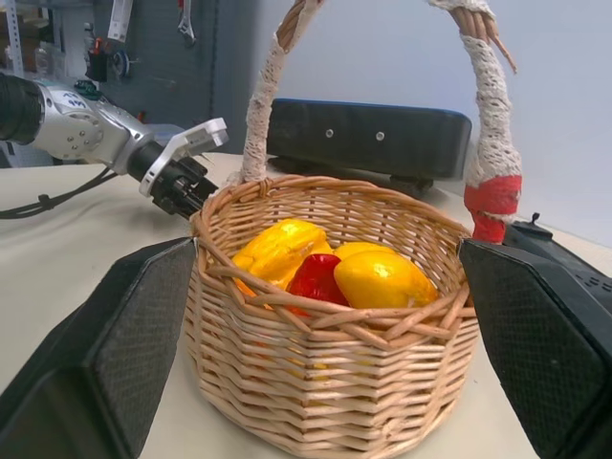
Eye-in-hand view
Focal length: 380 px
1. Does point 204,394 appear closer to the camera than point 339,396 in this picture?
no
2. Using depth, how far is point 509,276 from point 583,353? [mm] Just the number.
22
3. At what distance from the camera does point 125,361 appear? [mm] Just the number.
60
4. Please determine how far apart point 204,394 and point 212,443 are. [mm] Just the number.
26
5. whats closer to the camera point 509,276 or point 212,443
point 509,276
